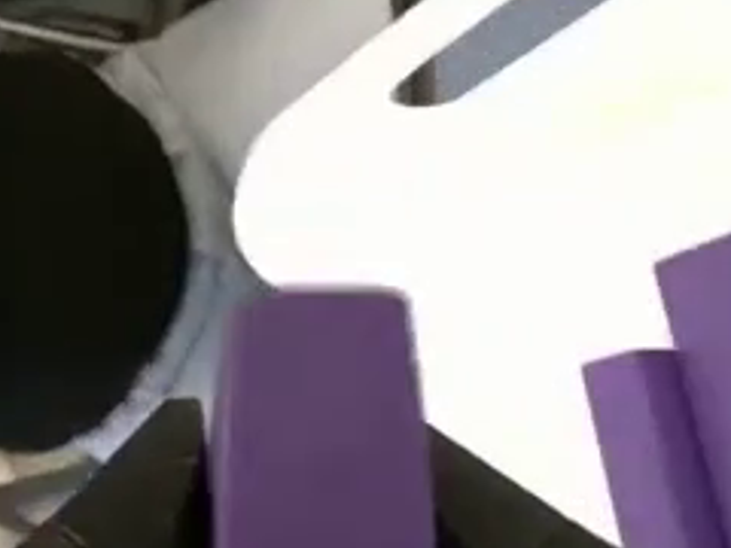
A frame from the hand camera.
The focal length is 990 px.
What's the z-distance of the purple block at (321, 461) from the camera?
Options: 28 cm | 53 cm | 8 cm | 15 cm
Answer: 8 cm
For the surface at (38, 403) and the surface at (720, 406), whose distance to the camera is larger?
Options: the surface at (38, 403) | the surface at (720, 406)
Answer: the surface at (38, 403)
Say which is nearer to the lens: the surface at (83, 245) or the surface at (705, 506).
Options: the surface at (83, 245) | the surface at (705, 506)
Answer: the surface at (705, 506)
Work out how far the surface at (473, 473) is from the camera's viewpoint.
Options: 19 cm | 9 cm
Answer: 9 cm
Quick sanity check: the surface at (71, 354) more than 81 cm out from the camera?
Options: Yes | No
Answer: No
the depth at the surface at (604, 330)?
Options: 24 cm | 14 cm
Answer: 24 cm
